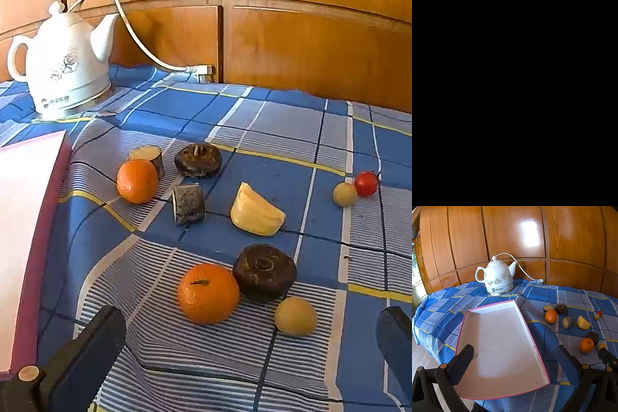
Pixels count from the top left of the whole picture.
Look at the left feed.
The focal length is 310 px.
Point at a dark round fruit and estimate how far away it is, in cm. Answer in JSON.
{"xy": [264, 270], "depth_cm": 20.8}
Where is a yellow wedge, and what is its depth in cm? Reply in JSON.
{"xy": [256, 210], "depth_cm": 25.2}
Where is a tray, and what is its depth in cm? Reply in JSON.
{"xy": [0, 217], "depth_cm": 25.1}
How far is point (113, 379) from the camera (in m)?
0.137
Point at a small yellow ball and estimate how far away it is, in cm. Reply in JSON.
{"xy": [295, 316], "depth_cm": 18.6}
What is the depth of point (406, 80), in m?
0.461
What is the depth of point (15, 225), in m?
0.244
